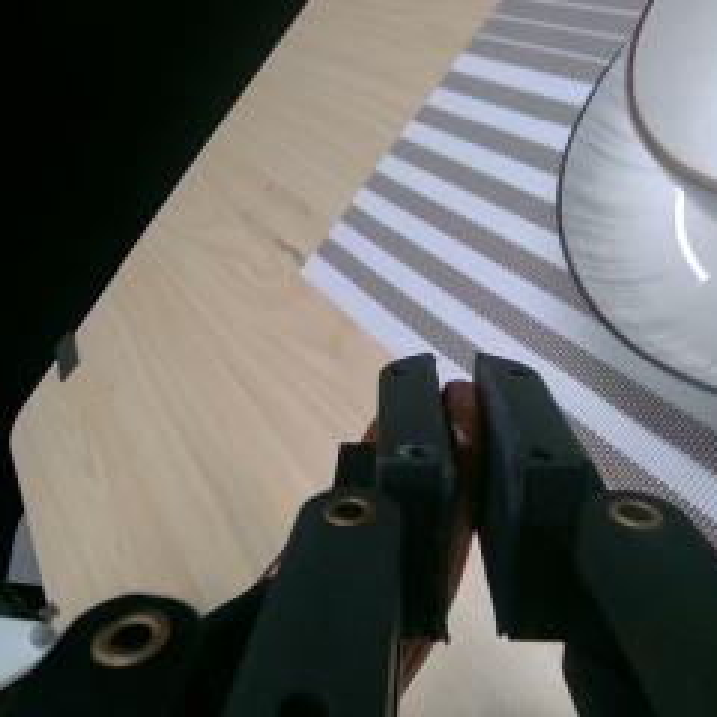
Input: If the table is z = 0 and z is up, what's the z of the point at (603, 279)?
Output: 2.6 cm
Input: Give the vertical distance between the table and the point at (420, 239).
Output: 0.0 cm
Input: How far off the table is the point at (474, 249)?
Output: 0.0 cm
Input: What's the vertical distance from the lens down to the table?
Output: 21.7 cm
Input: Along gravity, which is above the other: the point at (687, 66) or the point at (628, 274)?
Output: the point at (687, 66)
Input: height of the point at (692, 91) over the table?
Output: 6.1 cm
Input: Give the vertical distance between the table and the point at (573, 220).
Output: 3.1 cm
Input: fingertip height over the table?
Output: 12.9 cm
